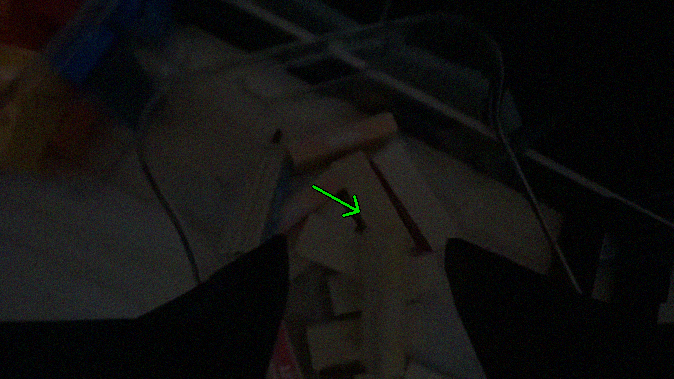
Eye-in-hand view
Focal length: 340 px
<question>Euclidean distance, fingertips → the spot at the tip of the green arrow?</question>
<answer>around 11.9 cm</answer>
